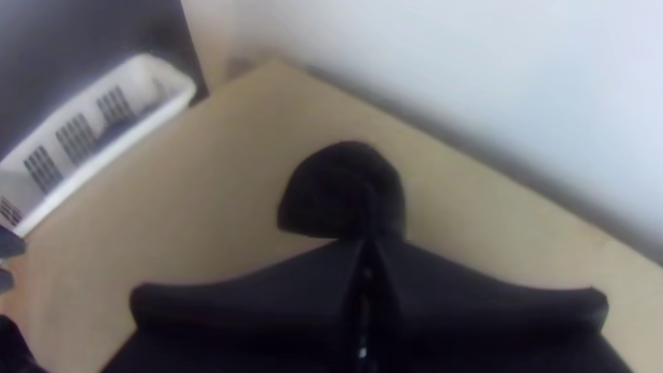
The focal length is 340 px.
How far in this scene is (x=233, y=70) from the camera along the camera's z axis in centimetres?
114.9

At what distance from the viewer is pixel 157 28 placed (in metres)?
1.202

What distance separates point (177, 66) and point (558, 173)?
1516 millimetres

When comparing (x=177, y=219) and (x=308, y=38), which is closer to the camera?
(x=177, y=219)

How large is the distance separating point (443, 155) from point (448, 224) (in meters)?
0.107

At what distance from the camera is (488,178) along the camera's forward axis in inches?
15.15

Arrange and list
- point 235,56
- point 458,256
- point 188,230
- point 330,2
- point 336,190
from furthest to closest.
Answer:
point 235,56, point 330,2, point 188,230, point 458,256, point 336,190

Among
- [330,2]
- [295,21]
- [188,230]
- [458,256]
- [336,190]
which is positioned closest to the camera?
[336,190]

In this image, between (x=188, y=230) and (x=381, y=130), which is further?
(x=381, y=130)

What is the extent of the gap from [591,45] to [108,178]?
703 millimetres

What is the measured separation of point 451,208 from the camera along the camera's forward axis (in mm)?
364

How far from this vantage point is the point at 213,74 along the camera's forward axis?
1357mm

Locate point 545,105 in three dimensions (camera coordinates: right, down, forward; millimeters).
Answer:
(299, -109, 396)

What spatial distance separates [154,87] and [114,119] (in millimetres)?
158

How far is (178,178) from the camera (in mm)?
435

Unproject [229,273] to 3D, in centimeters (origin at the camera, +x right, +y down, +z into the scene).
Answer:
(-10.9, 9.2, 34.0)

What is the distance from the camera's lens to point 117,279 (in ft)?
1.107

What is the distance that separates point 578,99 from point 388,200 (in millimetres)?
402

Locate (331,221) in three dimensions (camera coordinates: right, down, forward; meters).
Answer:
(0.000, 0.013, 0.121)

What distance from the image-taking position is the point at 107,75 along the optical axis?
709 mm

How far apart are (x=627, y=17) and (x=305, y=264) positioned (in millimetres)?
425

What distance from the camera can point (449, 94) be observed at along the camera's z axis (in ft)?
1.689

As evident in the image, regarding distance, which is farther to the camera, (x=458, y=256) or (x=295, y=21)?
(x=295, y=21)
